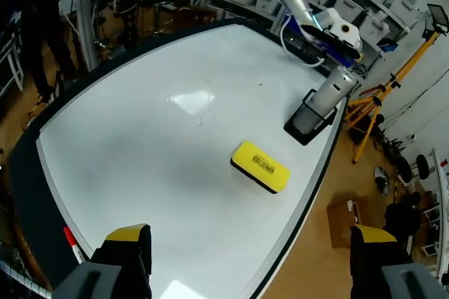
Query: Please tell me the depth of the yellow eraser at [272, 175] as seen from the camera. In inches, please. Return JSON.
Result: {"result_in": 12.5}
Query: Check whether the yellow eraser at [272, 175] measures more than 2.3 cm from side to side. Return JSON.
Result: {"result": true}
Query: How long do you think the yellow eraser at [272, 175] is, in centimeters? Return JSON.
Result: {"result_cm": 10.9}
